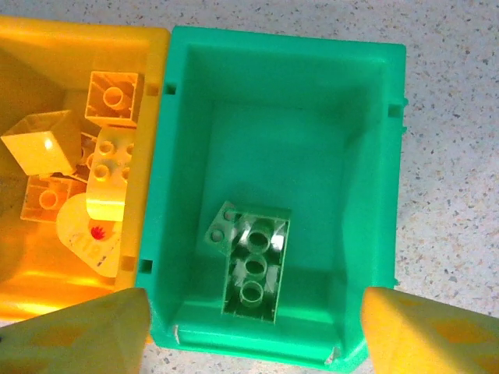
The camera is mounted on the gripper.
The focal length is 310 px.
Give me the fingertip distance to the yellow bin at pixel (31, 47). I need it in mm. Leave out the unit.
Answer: 190
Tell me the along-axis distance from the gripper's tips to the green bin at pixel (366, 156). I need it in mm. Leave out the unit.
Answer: 88
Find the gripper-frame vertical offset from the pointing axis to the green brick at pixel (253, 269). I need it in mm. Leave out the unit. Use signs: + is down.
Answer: 49
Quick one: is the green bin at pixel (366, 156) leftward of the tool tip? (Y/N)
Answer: N.
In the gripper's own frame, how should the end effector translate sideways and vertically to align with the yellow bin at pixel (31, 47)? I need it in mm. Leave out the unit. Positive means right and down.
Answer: -127, -69
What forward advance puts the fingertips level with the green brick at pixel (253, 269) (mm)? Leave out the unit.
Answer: 73
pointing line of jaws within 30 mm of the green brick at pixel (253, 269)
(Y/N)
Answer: N.
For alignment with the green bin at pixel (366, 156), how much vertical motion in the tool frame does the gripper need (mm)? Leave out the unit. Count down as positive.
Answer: -16
